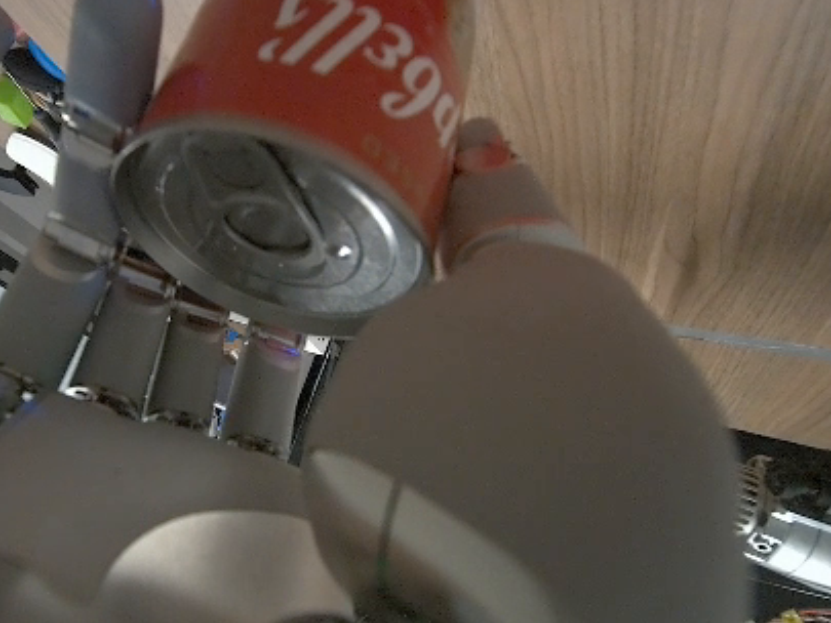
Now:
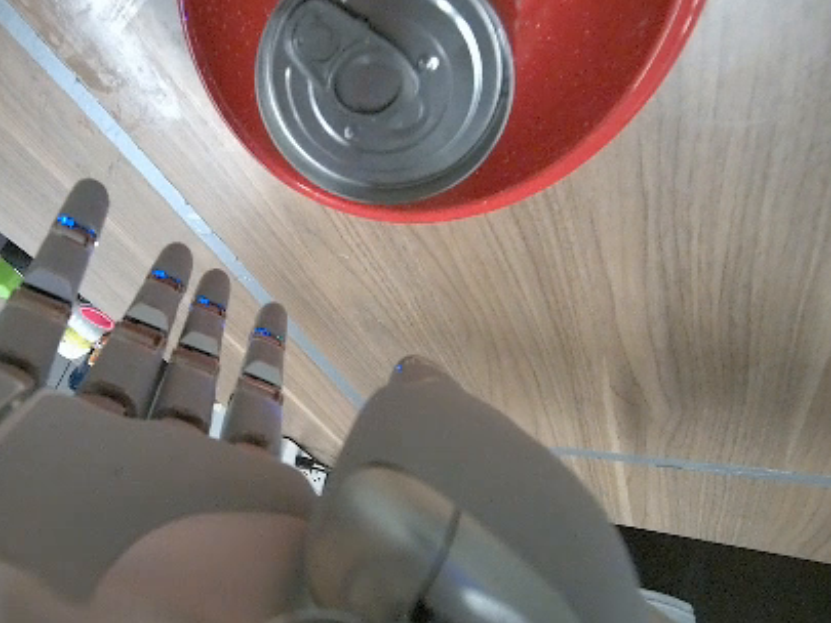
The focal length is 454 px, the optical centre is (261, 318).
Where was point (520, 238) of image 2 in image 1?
[630, 31]
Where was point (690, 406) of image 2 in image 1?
[743, 267]
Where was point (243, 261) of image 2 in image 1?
hidden
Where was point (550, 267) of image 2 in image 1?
[653, 74]
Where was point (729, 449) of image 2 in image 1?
[763, 319]
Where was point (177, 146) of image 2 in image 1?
out of view
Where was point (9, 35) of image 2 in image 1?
out of view
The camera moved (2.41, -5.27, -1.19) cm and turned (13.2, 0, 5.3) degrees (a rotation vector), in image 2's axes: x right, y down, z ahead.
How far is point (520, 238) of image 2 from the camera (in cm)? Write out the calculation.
In image 1: (630, 31)
Lens distortion: small, but non-square pixels can throw off triangulation
Depth ≈ 27.3 cm
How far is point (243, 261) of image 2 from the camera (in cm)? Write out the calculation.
In image 1: hidden, so can't triangulate
Depth ≈ 38.9 cm
